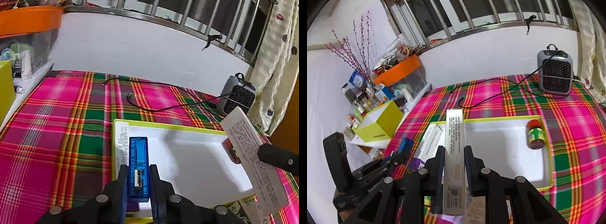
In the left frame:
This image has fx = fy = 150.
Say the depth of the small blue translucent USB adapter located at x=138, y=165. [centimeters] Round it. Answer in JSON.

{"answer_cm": 12}

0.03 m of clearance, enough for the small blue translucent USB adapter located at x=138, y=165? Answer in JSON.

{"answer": true}

